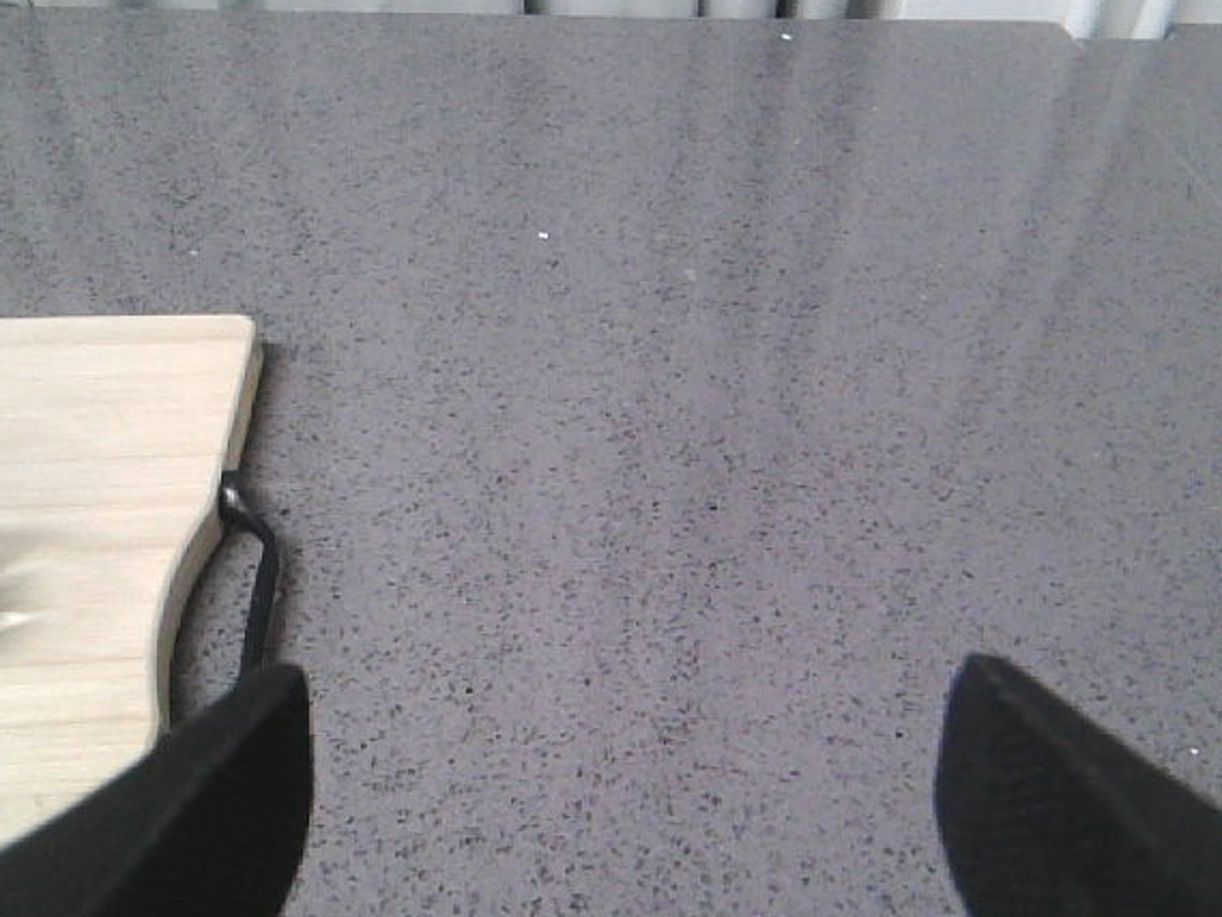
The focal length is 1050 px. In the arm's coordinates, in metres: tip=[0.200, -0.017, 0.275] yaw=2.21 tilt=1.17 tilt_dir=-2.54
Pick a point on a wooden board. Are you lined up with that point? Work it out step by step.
Wooden board: pixel (93, 426)
Going straight down, the gripper lands: below the image
Gap right in the image ≈ -0.173 m
Gap up in the image ≈ 0.205 m
Image right, in the arm's axes = (cos(yaw), sin(yaw)) = (cos(2.21), sin(2.21)) = (-0.597, 0.803)
Image up, in the arm's axes = (-sin(yaw), cos(yaw)) = (-0.803, -0.597)
Move = gap right × image right + gap up × image up = -0.173 × (-0.597, 0.803) + 0.205 × (-0.803, -0.597) = (-0.061, -0.261) m
Goal = tip + move = (0.200, -0.017) + (-0.061, -0.261) = (0.139, -0.278) m
Distance to move = √((-0.061)² + (-0.261)²) = 0.268 m
Lined up (within 0.02 m)? 0.268 ≥ 0.02, so no
